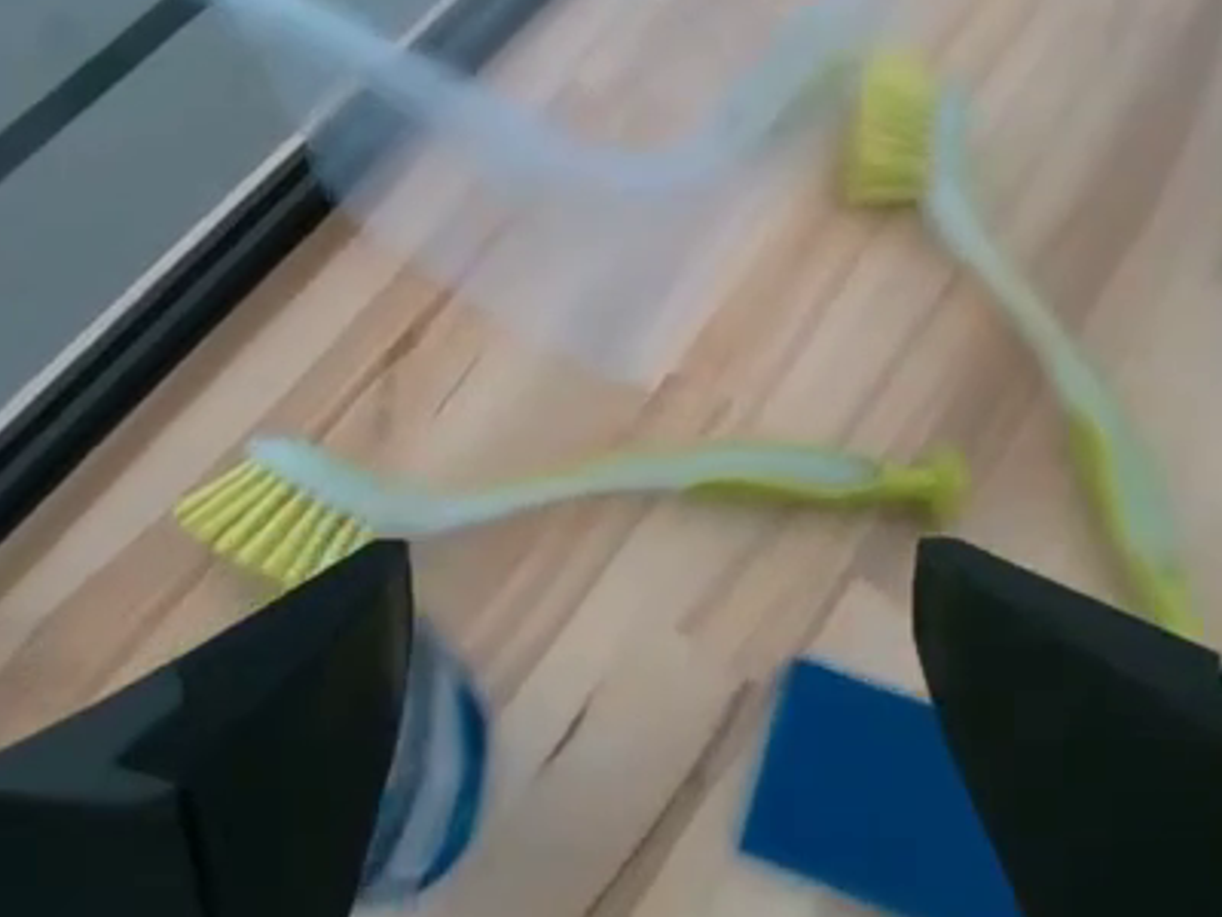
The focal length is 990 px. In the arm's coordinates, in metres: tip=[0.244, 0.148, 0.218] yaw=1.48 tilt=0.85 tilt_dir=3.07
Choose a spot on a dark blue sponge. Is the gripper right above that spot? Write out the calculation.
Dark blue sponge: pixel (863, 820)
Where the gripper would land: (630, 830)
Gap right in the image: about 0.070 m
Gap up in the image: about 0.001 m
Image right, in the arm's axes = (cos(yaw), sin(yaw)) = (cos(1.48), sin(1.48)) = (0.091, 0.996)
Image up, in the arm's axes = (-sin(yaw), cos(yaw)) = (-0.996, 0.091)
Move = gap right * image right + gap up * image up = 0.070 * (0.091, 0.996) + 0.001 * (-0.996, 0.091) = (0.005, 0.070) m
Target = tip + move = (0.244, 0.148) + (0.005, 0.070) = (0.249, 0.218) m
Distance to move = sqrt(0.005^2 + 0.070^2) = 0.070 m
Lined up (within 0.02 m)? 0.070 >= 0.02, so no
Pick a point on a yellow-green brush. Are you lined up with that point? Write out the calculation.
Yellow-green brush: pixel (300, 505)
Where the gripper would land: (630, 830)
Gap right in the image: about -0.107 m
Gap up in the image: about 0.096 m
Image right, in the arm's axes = (cos(yaw), sin(yaw)) = (cos(1.48), sin(1.48)) = (0.091, 0.996)
Image up, in the arm's axes = (-sin(yaw), cos(yaw)) = (-0.996, 0.091)
Move = gap right * image right + gap up * image up = -0.107 * (0.091, 0.996) + 0.096 * (-0.996, 0.091) = (-0.105, -0.098) m
Target = tip + move = (0.244, 0.148) + (-0.105, -0.098) = (0.139, 0.050) m
Distance to move = sqrt((-0.105)^2 + (-0.098)^2) = 0.144 m
Lined up (within 0.02 m)? 0.144 >= 0.02, so no
